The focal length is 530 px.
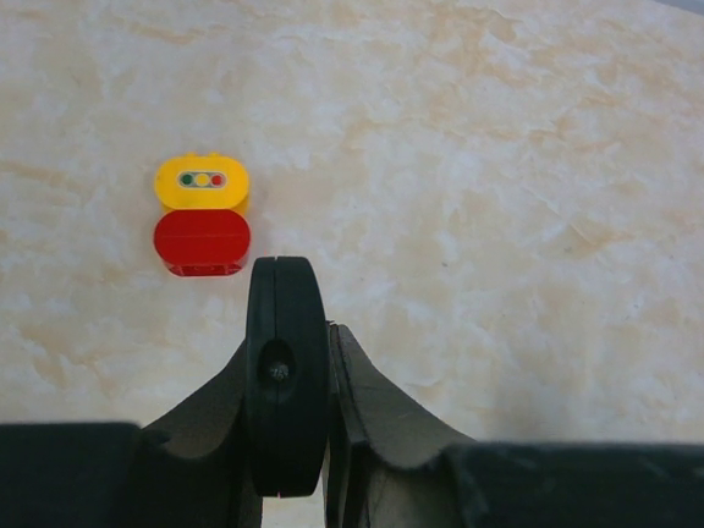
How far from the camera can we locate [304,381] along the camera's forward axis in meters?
0.081

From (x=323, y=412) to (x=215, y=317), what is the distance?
0.955 feet

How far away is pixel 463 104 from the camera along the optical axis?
0.442 meters

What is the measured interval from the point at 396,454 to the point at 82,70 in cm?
41.7

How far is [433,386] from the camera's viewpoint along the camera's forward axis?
376 millimetres

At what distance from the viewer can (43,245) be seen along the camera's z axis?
0.347 metres

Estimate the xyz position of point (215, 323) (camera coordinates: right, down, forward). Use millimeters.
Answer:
(-94, 41, 357)

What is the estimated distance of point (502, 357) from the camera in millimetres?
392

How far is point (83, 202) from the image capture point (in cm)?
36.0

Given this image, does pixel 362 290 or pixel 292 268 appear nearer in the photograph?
pixel 292 268

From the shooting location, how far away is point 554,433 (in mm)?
384

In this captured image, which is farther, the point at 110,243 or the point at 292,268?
the point at 110,243

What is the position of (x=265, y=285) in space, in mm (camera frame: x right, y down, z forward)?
(-14, 3, 85)

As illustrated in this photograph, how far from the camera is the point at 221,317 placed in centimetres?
35.9

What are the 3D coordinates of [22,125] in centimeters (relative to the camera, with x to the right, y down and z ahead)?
(-24.2, -10.2, 36.6)

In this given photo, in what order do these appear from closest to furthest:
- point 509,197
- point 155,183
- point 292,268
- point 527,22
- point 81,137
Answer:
1. point 292,268
2. point 155,183
3. point 81,137
4. point 509,197
5. point 527,22

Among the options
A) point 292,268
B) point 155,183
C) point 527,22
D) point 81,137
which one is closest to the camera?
point 292,268

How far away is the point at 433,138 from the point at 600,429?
0.248 metres

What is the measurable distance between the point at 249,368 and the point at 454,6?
46.3 centimetres

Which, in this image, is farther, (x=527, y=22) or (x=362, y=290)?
(x=527, y=22)

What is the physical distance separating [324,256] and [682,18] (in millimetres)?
408

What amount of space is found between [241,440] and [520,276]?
1.165 ft

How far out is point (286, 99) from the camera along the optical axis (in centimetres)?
41.2
